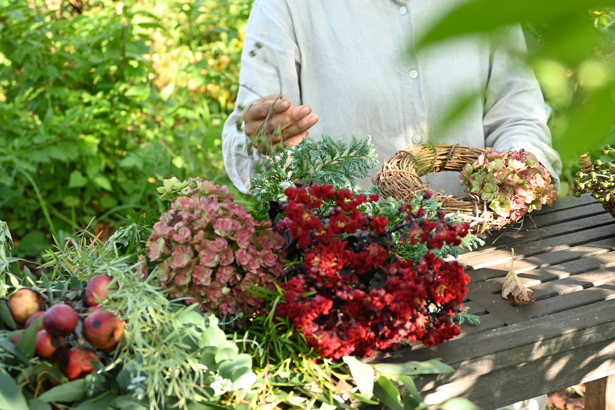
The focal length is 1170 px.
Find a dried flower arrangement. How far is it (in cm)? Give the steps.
Position in the image: (367, 275)
Edge pixels: (277, 229), (459, 326)
Span in pixels = √((459 − 277)² + (326 − 229)²) = 206 px
Actual span ≈ 32.0 cm
Distance from the camera = focal length × actual span / span in pixels = 1170 × 32.0 / 206 = 181.7 cm
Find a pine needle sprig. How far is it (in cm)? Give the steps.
Position in the image: (311, 169)
Edge pixels: (248, 188), (373, 148)
Span in pixels = √((373 − 248)² + (188 − 148)²) = 131 px
Actual span ≈ 22.8 cm
Distance from the camera = focal length × actual span / span in pixels = 1170 × 22.8 / 131 = 203.6 cm
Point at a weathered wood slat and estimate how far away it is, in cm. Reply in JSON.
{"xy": [610, 315], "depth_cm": 198.2}
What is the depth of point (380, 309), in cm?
177.3
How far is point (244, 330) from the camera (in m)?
1.845
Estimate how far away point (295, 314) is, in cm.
176.0
